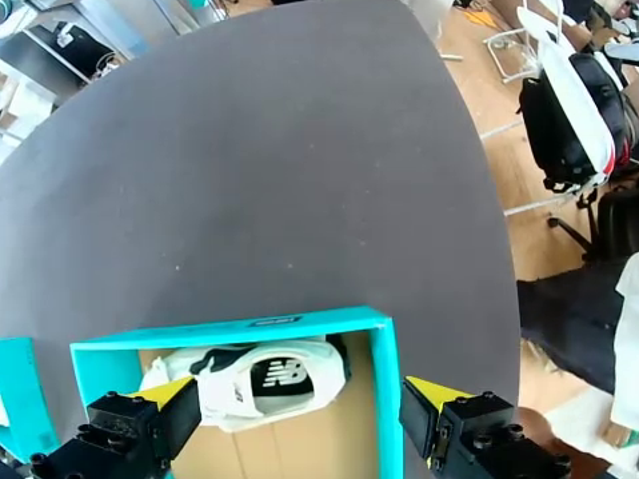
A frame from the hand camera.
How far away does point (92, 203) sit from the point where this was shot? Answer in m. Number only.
0.414
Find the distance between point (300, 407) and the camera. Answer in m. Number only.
0.243
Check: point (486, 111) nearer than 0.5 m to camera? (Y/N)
N.
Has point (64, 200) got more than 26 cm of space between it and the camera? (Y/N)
Y.
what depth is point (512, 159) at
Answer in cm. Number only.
115.3
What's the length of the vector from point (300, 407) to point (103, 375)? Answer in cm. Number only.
27.7
